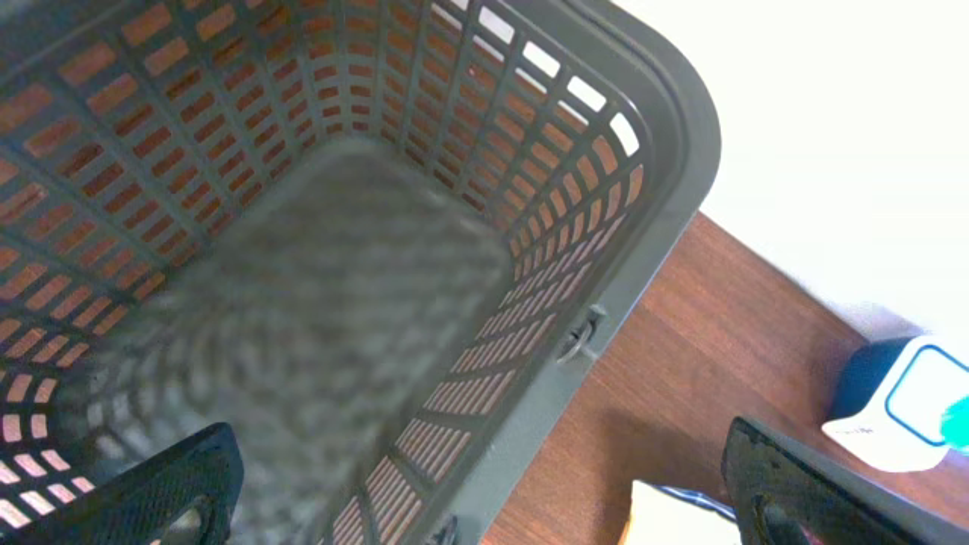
Input: How far left or right should I steer the arm to line up with the grey basket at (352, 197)?
[a] left: 5.1 inches
[b] right: 5.1 inches
Output: a
Input: Along the gripper's forward direction, how far do the fingertips have left to the grey basket?
[a] 21.8 inches
[b] 31.3 inches
[c] 15.2 inches
Output: c
